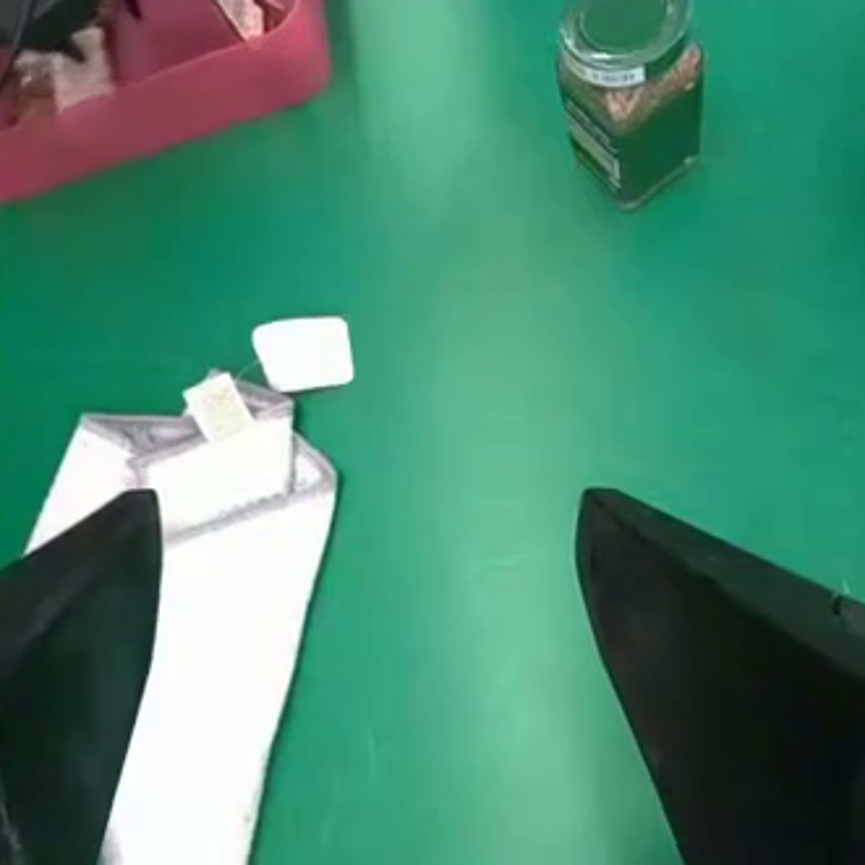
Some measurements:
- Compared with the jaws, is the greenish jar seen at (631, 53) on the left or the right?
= right
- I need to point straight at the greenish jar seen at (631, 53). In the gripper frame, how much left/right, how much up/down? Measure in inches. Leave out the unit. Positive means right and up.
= [4.0, 2.4]
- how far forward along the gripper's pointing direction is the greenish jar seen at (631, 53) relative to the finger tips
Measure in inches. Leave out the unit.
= 8.8
